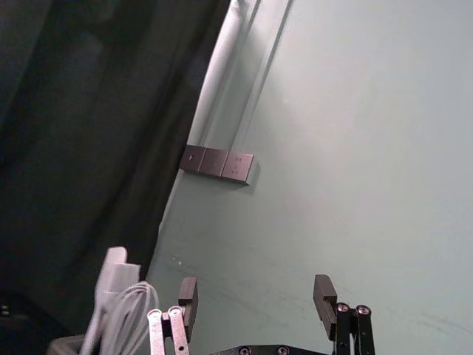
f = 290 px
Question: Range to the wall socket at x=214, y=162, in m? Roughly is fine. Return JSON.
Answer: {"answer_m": 0.91}

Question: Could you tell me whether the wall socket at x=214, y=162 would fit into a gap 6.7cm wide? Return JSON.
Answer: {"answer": false}

